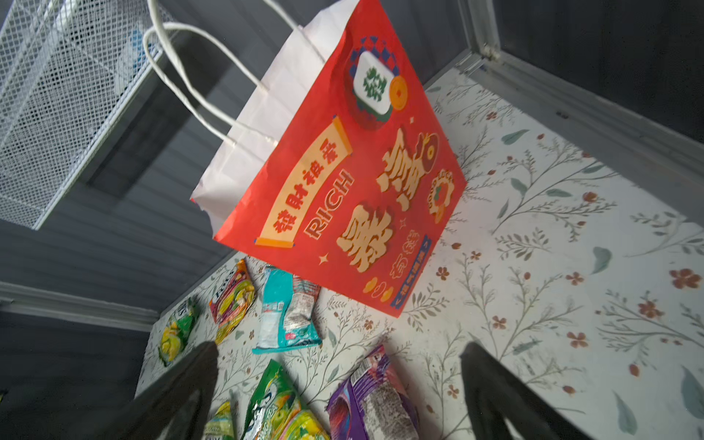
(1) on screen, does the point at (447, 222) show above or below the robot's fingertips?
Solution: In the picture, the point at (447, 222) is above the robot's fingertips.
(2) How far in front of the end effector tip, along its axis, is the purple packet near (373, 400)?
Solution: The purple packet near (373, 400): 99 mm.
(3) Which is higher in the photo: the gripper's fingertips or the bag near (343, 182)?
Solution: The bag near (343, 182) is higher in the photo.
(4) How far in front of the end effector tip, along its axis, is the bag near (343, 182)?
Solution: The bag near (343, 182): 136 mm.
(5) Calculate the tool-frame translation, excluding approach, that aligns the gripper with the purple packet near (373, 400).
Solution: Go 35 mm right and 207 mm down.
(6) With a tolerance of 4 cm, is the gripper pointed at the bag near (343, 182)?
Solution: Yes.
